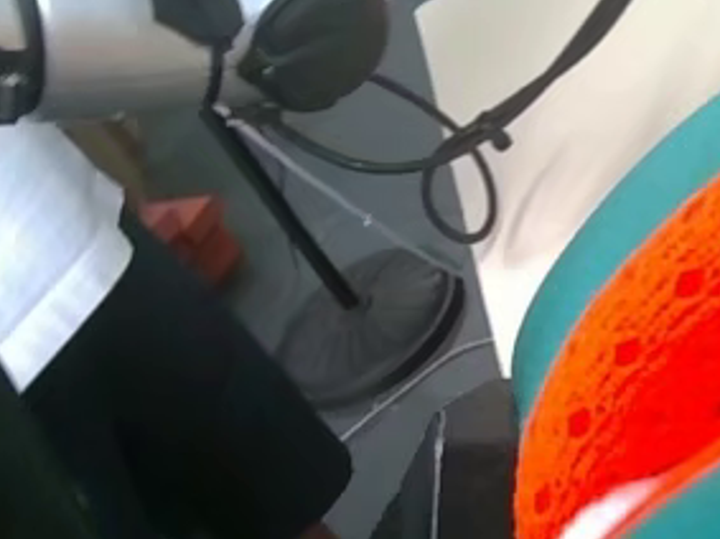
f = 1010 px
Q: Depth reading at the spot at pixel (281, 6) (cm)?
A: 39.7
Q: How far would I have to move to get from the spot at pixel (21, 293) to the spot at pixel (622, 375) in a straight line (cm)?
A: 52.1
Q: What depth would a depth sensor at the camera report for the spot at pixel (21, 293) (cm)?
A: 54.7
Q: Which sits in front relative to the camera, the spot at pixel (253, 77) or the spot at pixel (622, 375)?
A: spot at pixel (622, 375)
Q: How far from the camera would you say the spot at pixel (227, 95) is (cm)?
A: 41.5
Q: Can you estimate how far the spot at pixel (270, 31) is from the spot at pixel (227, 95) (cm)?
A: 3.2
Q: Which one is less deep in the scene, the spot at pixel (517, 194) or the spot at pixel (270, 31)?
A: spot at pixel (270, 31)
